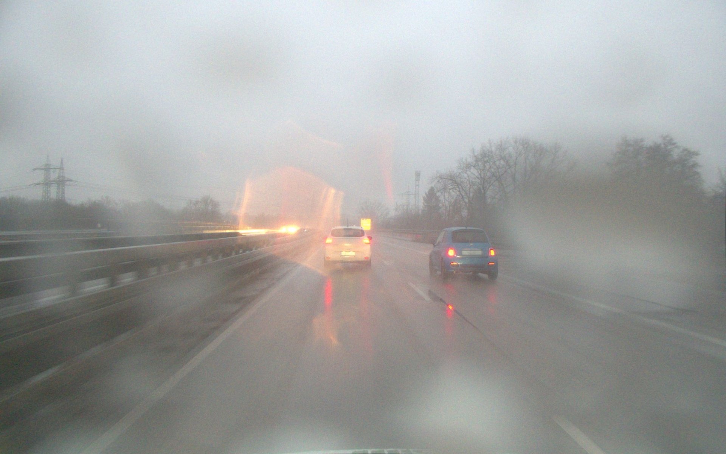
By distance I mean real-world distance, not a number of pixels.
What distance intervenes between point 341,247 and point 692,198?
25.0 metres

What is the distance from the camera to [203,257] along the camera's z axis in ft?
55.9

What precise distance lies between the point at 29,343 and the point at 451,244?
12667 millimetres

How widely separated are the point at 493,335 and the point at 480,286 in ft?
4.24

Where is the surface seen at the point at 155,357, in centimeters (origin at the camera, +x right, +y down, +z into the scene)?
(-248, 149, 712)

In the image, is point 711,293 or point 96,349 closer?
point 96,349

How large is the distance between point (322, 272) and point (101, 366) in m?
14.5

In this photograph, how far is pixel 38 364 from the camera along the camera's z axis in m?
6.06

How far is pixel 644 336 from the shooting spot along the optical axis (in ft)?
28.6

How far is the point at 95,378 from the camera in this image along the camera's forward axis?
6.01m

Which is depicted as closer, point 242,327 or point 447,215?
point 242,327

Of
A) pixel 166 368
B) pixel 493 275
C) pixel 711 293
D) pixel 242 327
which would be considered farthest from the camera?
pixel 493 275

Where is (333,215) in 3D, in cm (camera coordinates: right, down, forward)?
(-123, -26, 2100)

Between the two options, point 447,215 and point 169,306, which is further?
point 447,215

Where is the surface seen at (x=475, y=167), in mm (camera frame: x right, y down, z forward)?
(2927, -1456, 16739)

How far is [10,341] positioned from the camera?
4928 millimetres

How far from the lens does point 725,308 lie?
39.1 feet

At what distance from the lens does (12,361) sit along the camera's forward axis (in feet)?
19.3

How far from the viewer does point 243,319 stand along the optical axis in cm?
980

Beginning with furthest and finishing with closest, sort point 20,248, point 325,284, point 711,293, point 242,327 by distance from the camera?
point 325,284, point 711,293, point 242,327, point 20,248

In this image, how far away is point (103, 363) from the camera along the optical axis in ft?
21.8

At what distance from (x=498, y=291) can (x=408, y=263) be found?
2.54 m

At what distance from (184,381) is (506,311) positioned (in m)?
11.9
